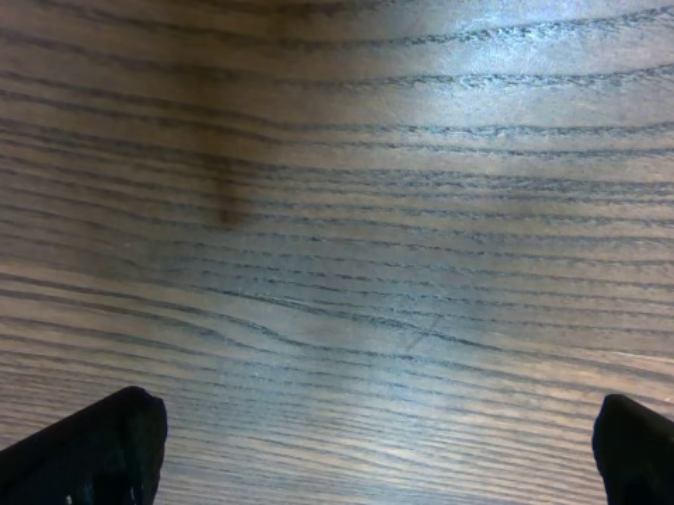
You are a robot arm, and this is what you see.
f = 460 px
Q1. What's the spatial distance between the spot at <94, 319> and the spot at <61, 65>? Use mm. Just the number.
A1. 71

Q2. The spot at <480, 152> — depth? Use mm. Just the number.
A2. 113

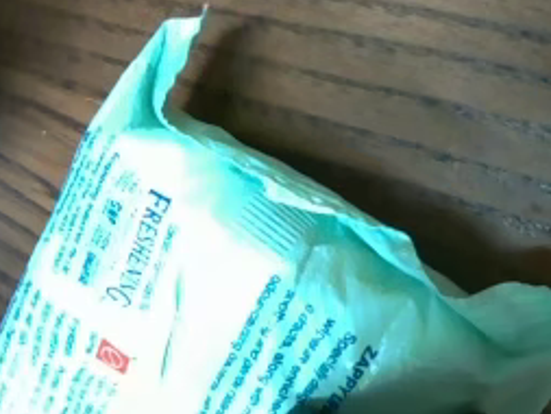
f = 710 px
Q3. What's the spatial distance between the spot at <255, 242> and the spot at <151, 166>? Use mm. Just the number.
A3. 19

Q4. The spot at <255, 242> — depth? Use mm. Just the number.
A4. 93

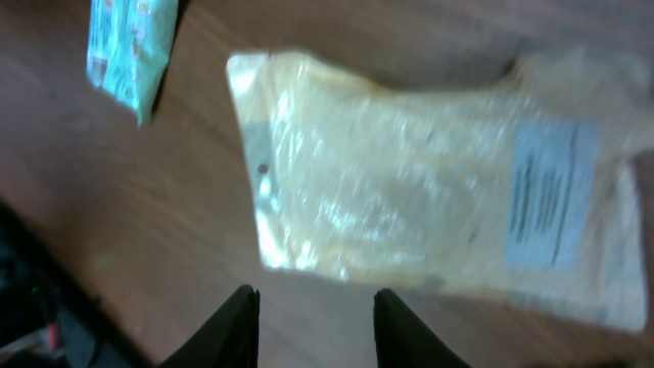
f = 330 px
Q5. What's the spatial distance between the spot at <535, 193> and the spot at <341, 201>? Use mm. Just the number.
A5. 121

Q6. The spot at <445, 337> — depth? Use mm. Just the number.
A6. 231

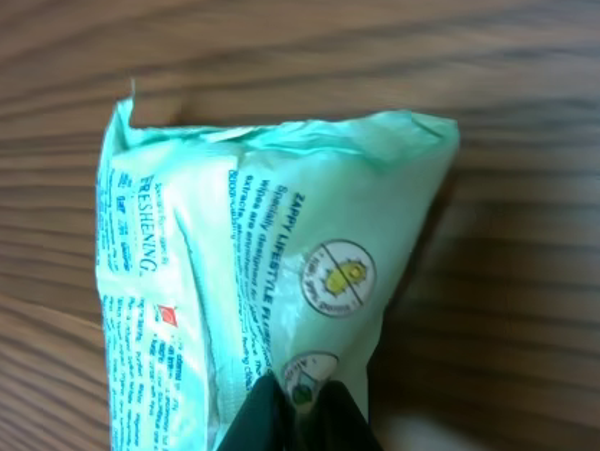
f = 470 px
Q7. What's the spatial distance between the spot at <68, 264> and the spot at <338, 72>? Use mm. Just the number.
A7. 100

Q8. The spot at <338, 72> — depth? Use mm. Just the number.
A8. 112

